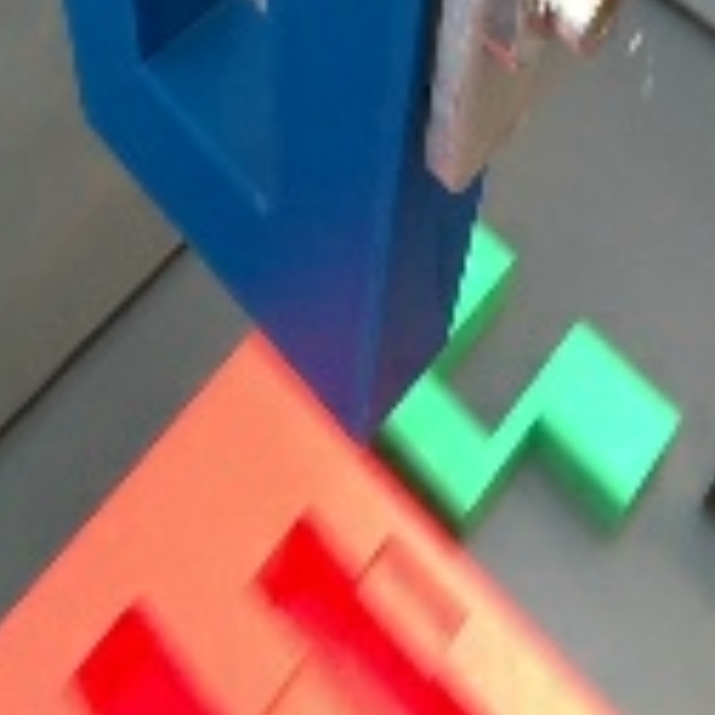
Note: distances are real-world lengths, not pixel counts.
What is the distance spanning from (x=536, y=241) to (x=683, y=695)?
19.4cm

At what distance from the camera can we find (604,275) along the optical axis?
500mm

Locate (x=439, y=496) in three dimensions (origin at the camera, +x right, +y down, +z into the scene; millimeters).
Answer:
(38, 47, 421)

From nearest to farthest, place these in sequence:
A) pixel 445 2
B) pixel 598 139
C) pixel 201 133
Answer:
pixel 445 2
pixel 201 133
pixel 598 139

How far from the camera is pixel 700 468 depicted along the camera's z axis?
1.492 ft

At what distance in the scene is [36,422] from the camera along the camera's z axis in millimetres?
452

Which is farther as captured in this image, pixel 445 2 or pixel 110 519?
pixel 110 519

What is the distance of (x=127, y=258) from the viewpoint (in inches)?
18.65

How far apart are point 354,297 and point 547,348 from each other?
323mm

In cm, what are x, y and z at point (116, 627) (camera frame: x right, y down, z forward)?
(-9.7, 8.0, 36.2)

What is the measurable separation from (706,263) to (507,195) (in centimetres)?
11.4

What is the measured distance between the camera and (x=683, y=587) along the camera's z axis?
1.409 ft

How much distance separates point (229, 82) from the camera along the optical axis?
197 mm

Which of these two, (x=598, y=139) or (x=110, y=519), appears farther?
(x=598, y=139)

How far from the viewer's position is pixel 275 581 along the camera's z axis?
396 millimetres

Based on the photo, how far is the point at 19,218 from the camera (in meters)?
0.437

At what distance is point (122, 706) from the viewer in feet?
1.275

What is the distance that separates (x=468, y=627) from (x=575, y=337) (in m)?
0.138

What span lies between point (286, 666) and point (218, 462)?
7.2 centimetres

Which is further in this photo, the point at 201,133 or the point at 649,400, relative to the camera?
the point at 649,400

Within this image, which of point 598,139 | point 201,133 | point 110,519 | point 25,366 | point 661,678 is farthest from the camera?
point 598,139

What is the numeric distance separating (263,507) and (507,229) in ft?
0.685

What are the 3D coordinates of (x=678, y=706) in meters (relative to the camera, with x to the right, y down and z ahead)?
(0.140, 0.114, 0.408)
